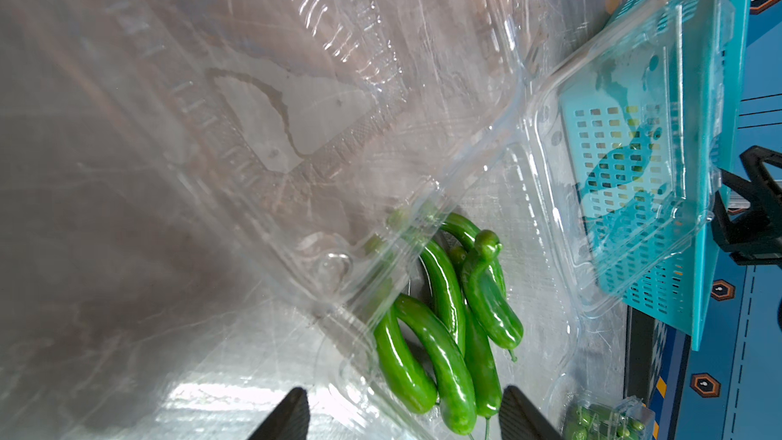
Along the tool's pointing axis, how far past the tip is the small green pepper located at x=458, y=405, in cm?
3.6 cm forward.
To center the small green pepper located at x=458, y=405 on the gripper's axis, what sideways and vertical motion is required, in cm?
Just 2.6 cm to the right and 5.3 cm down.
